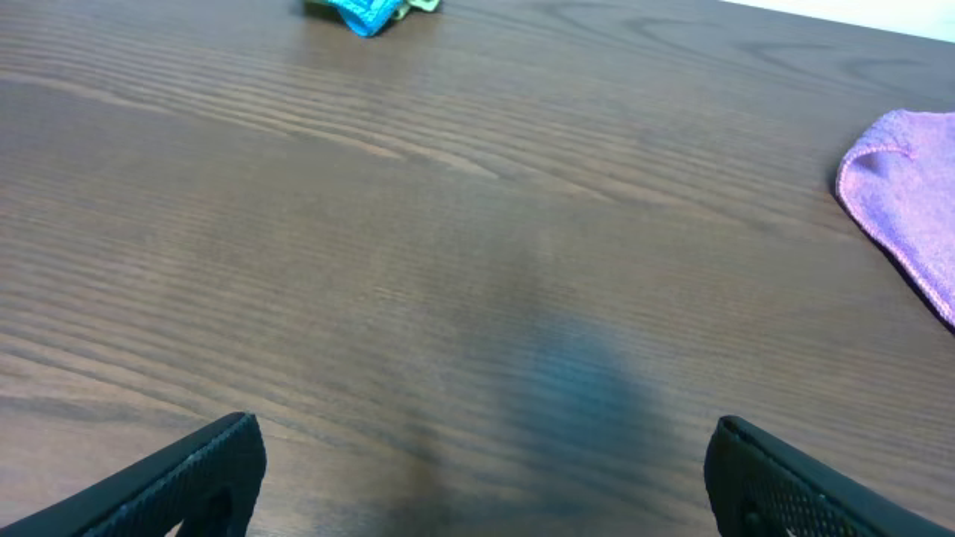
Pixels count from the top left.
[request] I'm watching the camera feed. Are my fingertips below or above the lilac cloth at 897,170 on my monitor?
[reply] below
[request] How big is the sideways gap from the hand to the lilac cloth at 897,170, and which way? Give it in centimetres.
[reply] right: 30.6 centimetres
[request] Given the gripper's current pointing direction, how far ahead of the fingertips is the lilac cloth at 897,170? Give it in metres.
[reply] 0.279 metres
